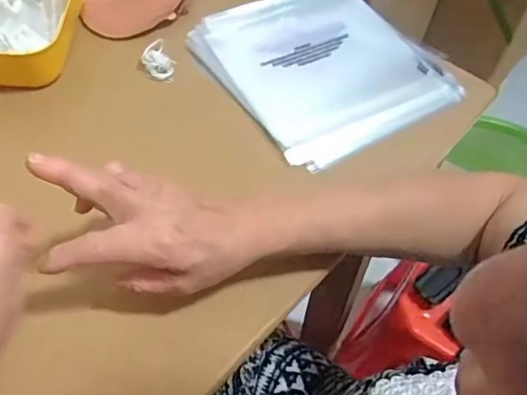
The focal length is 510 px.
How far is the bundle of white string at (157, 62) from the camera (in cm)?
56.6
